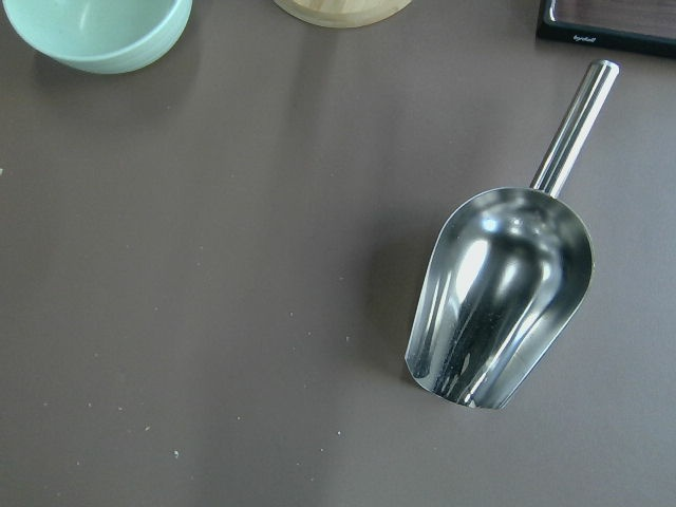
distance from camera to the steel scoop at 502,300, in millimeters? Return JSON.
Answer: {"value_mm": 324}
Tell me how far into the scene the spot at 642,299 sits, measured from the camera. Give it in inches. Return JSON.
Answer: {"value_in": 13.3}
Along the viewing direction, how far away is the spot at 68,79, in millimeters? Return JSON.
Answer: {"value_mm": 388}
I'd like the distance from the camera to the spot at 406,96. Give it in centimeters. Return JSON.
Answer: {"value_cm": 37.2}
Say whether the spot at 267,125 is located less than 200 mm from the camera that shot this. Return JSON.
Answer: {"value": false}
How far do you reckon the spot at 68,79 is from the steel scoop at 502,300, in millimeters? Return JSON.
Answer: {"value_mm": 371}
